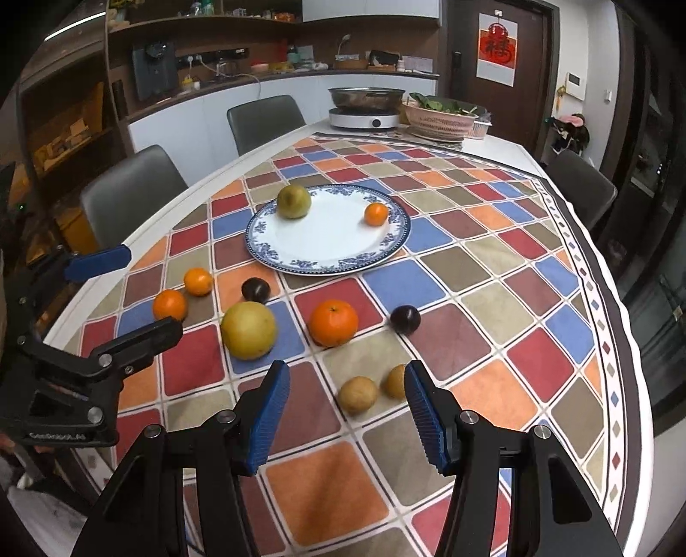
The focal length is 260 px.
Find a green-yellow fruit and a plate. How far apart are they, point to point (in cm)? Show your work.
Green-yellow fruit: pixel (248, 327), depth ≈ 19.2 cm
Plate: pixel (332, 240), depth ≈ 32.6 cm
Offset in the image plane ≈ 10.9 cm
Depth offset = 32.6 - 19.2 = 13.4 cm
Straight-line distance = √(offset in the image plane² + depth offset²) = √(10.9² + 13.4²) = 17.3 cm
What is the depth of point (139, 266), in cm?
31.6
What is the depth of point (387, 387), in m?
0.191
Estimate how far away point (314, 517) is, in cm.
13.1
